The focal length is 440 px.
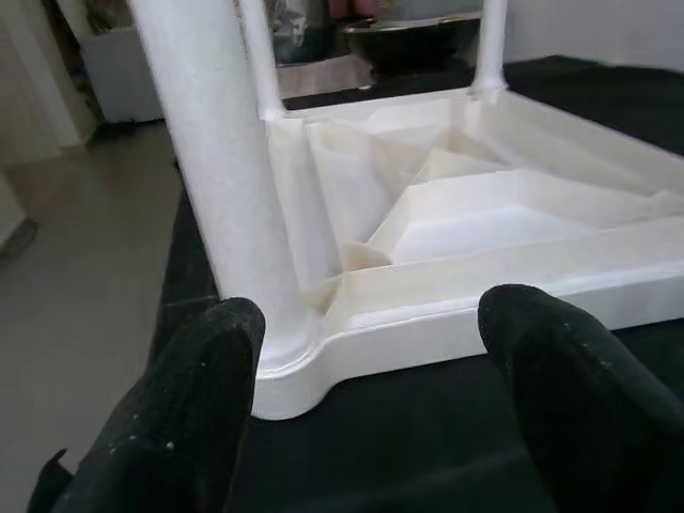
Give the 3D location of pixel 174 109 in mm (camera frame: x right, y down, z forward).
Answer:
(-61, -53, 152)

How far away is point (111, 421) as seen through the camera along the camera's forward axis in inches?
2.41

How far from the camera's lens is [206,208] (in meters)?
0.169

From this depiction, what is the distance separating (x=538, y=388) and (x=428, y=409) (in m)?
0.139

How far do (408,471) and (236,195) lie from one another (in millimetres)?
135

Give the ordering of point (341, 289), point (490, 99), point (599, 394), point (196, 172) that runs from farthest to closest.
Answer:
point (490, 99) → point (341, 289) → point (196, 172) → point (599, 394)

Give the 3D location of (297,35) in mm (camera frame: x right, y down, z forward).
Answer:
(-136, -624, 1207)

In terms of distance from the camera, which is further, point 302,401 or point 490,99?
point 490,99

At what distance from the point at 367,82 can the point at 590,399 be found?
1261mm

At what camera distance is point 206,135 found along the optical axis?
155 mm

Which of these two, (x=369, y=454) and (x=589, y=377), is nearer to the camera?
(x=589, y=377)

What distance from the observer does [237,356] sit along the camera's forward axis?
0.274ft

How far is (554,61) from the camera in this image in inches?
35.83

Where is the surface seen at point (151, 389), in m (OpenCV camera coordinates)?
(-0.029, 0.019, 0.064)

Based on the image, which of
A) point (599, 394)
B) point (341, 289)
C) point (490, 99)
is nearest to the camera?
point (599, 394)

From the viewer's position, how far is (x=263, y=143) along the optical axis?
169 millimetres

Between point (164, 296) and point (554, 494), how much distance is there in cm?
30.0

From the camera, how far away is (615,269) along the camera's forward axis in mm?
234

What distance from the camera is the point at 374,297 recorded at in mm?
230

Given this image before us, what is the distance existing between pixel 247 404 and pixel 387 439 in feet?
0.415

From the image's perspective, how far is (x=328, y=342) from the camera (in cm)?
21.3

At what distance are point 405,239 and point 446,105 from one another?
310 millimetres

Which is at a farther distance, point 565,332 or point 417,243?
point 417,243
